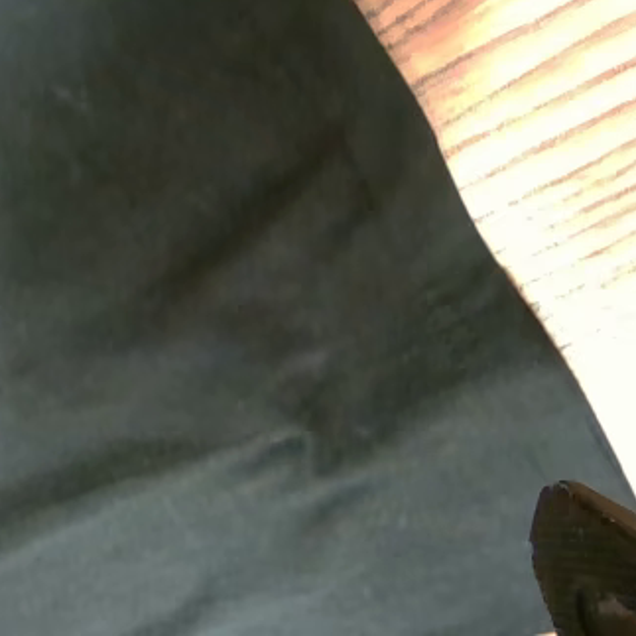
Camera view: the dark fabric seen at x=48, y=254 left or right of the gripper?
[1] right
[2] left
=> [2] left
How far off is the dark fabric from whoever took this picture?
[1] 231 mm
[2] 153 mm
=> [2] 153 mm
